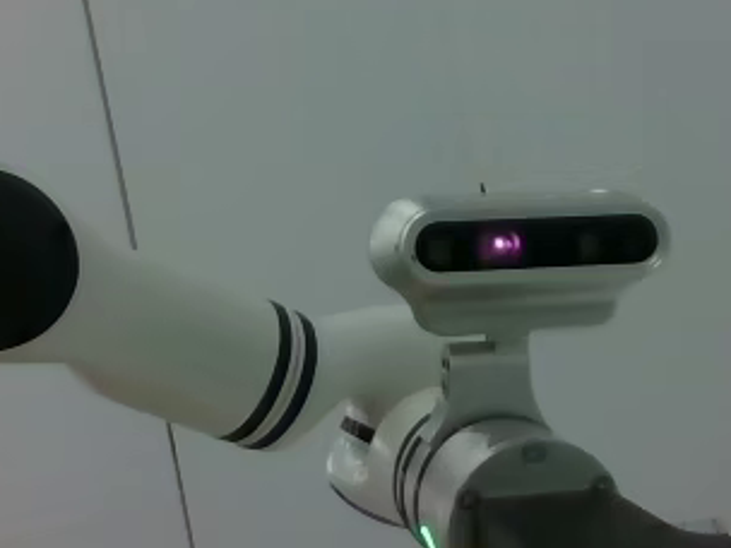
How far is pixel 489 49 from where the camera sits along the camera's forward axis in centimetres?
148.4

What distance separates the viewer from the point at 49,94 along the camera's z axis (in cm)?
153.0

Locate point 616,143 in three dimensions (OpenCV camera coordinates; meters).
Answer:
(0.255, -0.133, 1.469)

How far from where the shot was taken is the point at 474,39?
4.873 ft

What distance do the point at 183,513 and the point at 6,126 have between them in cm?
44.2

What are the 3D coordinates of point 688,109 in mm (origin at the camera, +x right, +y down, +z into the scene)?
(326, -166, 1459)

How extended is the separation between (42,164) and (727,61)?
710mm

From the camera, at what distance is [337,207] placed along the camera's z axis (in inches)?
59.10

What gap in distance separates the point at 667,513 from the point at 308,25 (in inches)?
24.34

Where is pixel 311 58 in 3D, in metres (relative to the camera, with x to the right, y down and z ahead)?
(-0.056, -0.222, 1.505)

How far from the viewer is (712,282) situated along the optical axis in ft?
4.781

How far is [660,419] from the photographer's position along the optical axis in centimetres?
146.3

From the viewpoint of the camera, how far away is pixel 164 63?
152.0 cm

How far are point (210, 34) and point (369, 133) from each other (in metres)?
0.194

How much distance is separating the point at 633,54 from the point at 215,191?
45.1 cm

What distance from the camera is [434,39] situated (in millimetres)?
1490

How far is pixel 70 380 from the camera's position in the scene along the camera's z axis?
60.19 inches

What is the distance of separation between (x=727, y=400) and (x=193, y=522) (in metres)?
0.561
